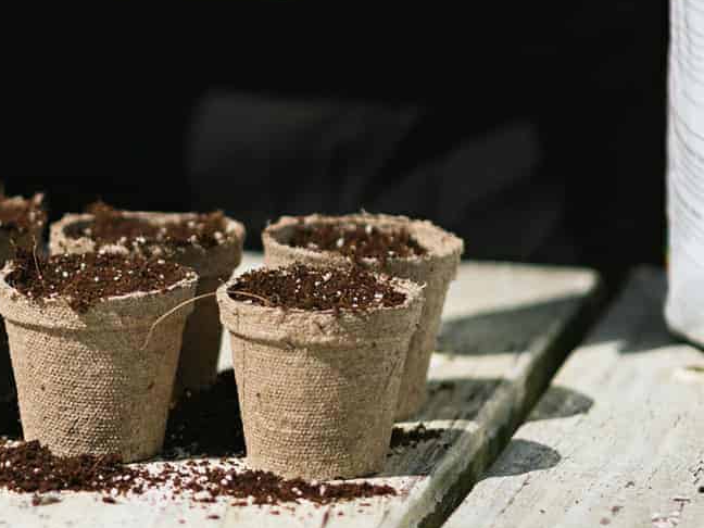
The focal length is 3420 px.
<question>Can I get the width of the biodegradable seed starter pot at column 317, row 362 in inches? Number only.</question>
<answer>3.1</answer>
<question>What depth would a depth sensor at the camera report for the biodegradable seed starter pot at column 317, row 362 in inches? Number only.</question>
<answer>47.0</answer>
